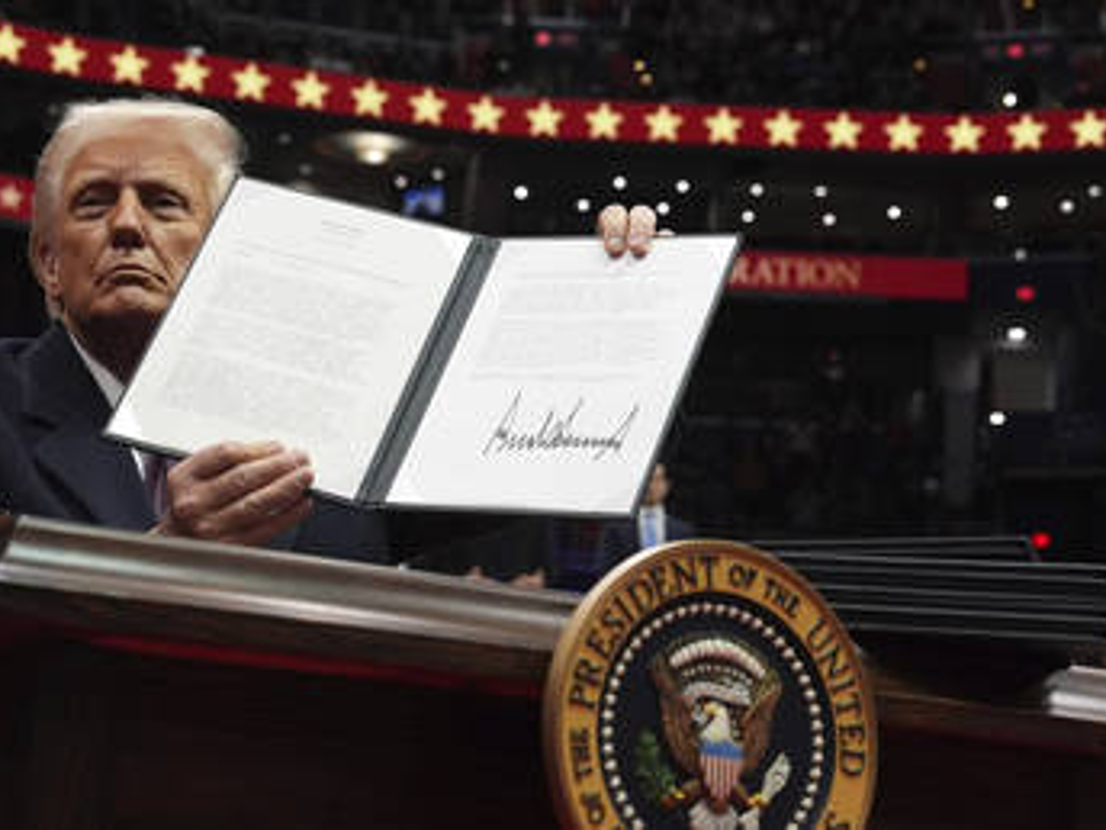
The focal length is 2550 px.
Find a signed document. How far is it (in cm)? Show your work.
Position in the image: (429, 358)
Opposite edges: (152, 345), (686, 371)
Span in the image = sqrt((686 - 152)^2 + (371 - 345)^2) = 535 px
Actual span: about 42.5 cm
Distance = focal length * actual span / span in the image = 2550 * 42.5 / 535 = 202.6 cm
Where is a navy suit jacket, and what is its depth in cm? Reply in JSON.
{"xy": [11, 448], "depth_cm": 236.5}
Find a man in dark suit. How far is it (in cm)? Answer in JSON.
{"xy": [85, 365], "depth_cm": 256.6}
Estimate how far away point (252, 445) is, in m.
1.948
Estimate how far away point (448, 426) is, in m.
2.027
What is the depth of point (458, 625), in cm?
169.8
